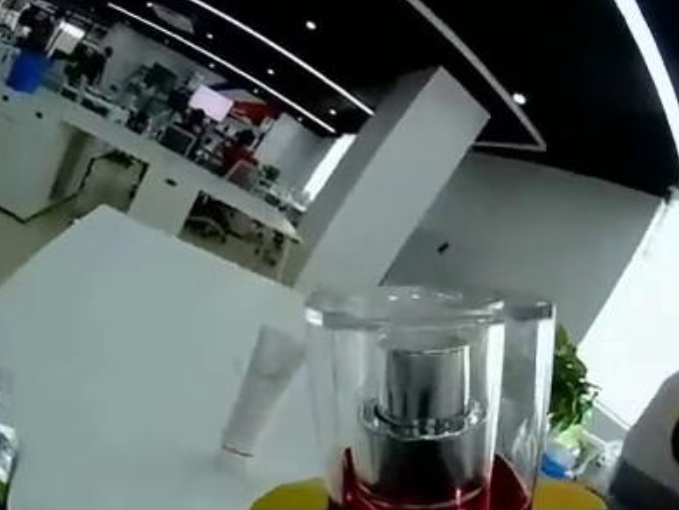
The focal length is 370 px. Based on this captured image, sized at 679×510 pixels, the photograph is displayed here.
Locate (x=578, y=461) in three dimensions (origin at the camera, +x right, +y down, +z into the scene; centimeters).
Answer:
(69.0, 60.9, 79.5)

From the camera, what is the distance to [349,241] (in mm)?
2931

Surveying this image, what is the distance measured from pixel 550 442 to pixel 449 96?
2.665m

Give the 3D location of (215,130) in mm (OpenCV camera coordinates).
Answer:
(-1682, -1649, 4489)

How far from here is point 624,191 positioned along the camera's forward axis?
2.284 m

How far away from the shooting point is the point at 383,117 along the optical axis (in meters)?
2.957

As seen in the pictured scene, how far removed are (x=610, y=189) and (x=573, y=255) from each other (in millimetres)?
692

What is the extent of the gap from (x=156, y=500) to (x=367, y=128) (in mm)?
3151

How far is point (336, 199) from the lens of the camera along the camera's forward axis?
2947 millimetres

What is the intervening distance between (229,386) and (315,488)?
0.479 m

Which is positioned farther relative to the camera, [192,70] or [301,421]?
[192,70]

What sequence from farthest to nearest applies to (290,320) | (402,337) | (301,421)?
(290,320), (301,421), (402,337)

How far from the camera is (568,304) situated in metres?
2.318

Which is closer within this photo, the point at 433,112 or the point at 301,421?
the point at 301,421

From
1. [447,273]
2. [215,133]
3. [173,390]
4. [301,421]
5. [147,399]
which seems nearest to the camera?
[147,399]

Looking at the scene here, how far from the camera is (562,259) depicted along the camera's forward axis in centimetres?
250.3

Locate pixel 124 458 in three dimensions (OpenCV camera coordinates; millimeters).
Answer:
(-233, 187, 287)

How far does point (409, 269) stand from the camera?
3774 mm

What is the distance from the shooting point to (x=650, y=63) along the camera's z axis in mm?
1122

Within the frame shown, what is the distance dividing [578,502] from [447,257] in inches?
139.08

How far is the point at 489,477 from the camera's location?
2.49 inches

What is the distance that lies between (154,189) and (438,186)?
2.184 m

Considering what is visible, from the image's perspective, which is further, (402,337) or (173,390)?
(173,390)
